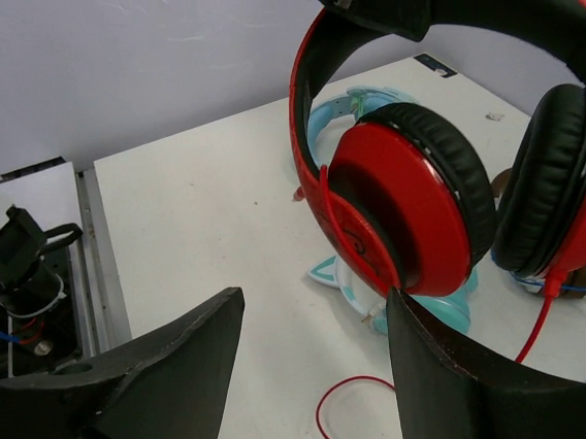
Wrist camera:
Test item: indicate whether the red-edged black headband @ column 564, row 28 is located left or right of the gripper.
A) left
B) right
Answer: B
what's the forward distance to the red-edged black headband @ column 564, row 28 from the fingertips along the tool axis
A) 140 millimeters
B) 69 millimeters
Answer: A
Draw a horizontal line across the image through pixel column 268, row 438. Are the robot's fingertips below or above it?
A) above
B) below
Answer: A
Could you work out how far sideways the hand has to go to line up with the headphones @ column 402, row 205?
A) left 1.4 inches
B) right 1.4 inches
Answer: B
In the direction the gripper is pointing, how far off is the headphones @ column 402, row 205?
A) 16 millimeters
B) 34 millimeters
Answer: B
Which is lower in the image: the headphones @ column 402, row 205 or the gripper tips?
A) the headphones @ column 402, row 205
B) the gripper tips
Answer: B
